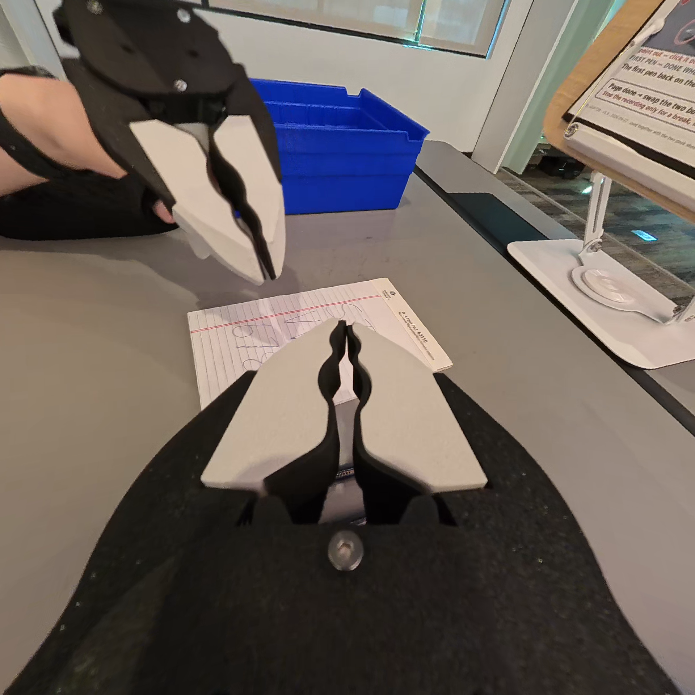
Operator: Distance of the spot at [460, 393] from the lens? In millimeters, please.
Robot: 87
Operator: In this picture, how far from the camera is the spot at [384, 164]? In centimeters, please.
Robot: 38
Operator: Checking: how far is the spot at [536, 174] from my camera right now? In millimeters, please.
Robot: 3105
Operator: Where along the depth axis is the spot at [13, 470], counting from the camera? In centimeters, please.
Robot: 17
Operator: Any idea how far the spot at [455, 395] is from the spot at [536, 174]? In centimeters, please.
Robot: 406
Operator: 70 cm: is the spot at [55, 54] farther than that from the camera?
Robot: yes
